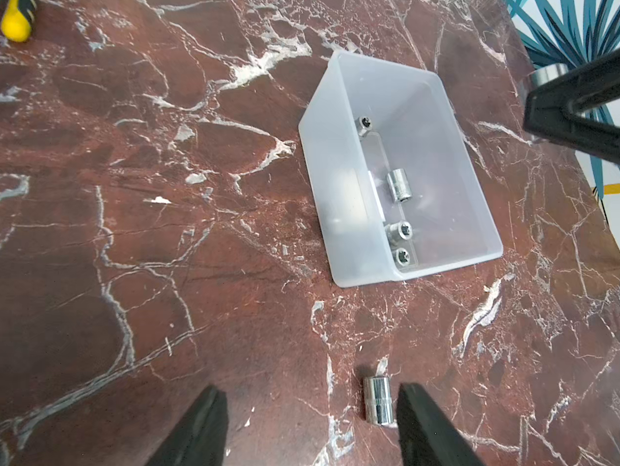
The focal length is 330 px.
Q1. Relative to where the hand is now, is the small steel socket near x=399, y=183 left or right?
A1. right

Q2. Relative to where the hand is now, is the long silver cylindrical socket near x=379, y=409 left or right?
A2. right

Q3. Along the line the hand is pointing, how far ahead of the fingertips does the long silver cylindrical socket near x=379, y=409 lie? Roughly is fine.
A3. 7 cm

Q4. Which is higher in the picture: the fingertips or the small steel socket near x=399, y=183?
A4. the small steel socket near x=399, y=183

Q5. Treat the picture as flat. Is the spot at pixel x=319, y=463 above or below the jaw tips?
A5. below

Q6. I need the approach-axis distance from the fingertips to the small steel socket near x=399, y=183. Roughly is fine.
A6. 21 cm

